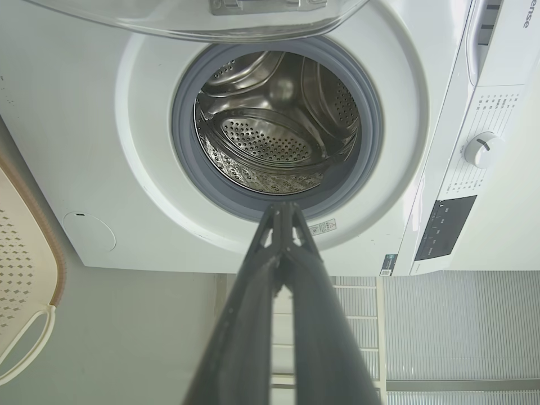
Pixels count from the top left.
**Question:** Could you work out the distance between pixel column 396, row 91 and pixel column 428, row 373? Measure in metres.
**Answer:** 1.945 metres

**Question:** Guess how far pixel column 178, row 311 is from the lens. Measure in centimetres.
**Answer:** 125.2 centimetres

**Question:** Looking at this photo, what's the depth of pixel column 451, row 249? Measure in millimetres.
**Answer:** 564 millimetres

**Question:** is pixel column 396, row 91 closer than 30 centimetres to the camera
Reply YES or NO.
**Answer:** NO

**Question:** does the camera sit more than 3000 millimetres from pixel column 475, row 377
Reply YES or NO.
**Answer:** NO

